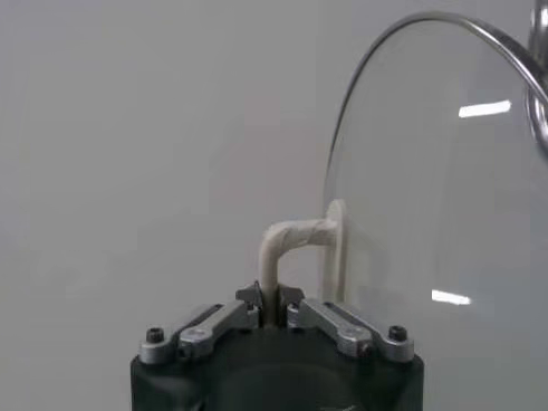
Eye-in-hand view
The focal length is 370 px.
[request] Tell me the distance from the viewpoint to the surface at (77,246). In centimeters, please.
[reply] approximately 59.0 cm
[request] Can you tell how far the surface at (112,385) is from the camera, in centimeters?
[reply] approximately 57.7 cm
[request] please estimate depth for the surface at (18,373)
In centimeters, please.
[reply] approximately 59.0 cm
